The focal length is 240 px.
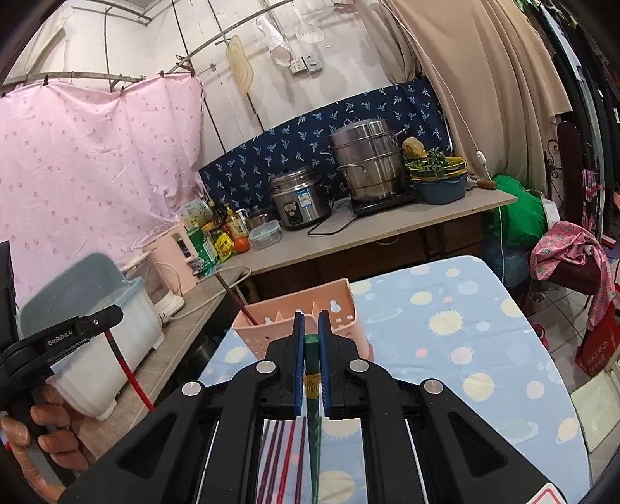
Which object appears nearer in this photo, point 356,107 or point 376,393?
point 376,393

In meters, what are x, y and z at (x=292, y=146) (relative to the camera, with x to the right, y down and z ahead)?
(-0.104, -0.621, 1.201)

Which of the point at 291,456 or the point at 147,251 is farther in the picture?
the point at 147,251

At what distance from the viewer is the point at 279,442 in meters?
0.28

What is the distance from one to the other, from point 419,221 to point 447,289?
352 mm

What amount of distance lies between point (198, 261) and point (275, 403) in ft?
3.38

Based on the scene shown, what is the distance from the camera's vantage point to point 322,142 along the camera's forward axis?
3.850 feet

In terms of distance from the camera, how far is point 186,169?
1.17 metres

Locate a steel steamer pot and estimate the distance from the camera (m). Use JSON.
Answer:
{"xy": [366, 159], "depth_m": 0.844}

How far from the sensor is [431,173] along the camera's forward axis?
0.72 metres

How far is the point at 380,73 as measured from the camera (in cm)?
104.0

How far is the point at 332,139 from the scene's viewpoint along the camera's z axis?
0.89m

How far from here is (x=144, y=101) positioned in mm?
840

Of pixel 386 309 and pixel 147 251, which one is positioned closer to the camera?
pixel 386 309

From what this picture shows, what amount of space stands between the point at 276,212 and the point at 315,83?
2.665ft

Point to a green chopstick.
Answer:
[312,446]

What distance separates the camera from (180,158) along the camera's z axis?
1110mm

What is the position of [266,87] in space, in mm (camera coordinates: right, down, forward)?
(-272, -1038, 1145)

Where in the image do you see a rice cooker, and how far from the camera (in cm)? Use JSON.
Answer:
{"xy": [300, 198], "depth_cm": 104.0}

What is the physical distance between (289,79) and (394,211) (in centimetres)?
100.8
